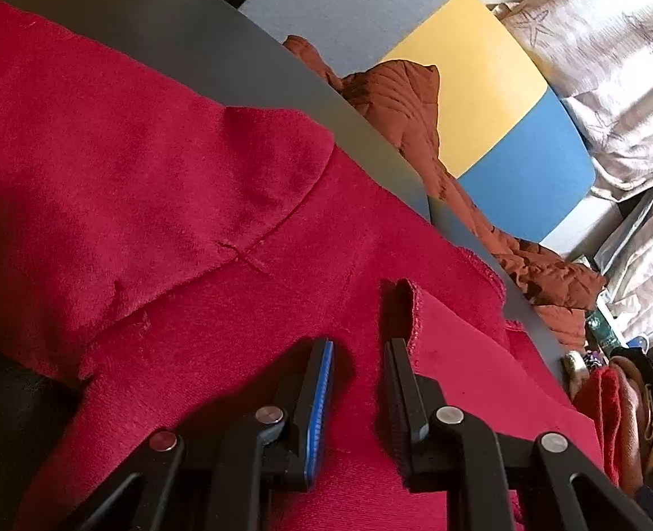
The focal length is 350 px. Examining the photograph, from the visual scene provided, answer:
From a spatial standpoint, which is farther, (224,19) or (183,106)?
(224,19)

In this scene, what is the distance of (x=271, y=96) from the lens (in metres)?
0.25

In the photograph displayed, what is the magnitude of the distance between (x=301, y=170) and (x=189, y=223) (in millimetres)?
65

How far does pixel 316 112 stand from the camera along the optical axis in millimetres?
291

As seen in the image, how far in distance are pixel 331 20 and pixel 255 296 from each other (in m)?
0.83

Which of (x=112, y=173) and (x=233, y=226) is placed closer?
(x=112, y=173)

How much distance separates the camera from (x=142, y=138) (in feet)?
0.40

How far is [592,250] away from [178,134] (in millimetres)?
1634

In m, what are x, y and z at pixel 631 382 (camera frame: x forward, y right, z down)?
(0.390, 0.502, 0.203)

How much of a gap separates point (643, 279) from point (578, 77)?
38.18 inches

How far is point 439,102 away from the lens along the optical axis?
78.6cm

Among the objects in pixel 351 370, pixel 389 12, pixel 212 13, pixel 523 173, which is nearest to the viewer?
pixel 351 370

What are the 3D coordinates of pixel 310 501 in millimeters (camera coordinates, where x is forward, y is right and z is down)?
(91, -7, 74)

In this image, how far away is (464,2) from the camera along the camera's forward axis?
660mm

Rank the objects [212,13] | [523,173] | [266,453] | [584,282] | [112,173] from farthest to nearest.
[523,173] → [584,282] → [212,13] → [112,173] → [266,453]

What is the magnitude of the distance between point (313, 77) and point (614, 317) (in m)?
1.52

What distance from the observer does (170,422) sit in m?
0.09

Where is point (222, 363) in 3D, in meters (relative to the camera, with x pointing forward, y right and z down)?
(0.105, -0.034, 0.031)

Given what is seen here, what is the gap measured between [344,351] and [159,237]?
0.265 ft

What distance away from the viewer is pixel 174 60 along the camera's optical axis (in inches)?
7.45

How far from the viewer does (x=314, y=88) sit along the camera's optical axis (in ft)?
1.05

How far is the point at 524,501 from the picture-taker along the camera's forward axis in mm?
59

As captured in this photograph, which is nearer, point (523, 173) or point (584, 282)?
point (584, 282)
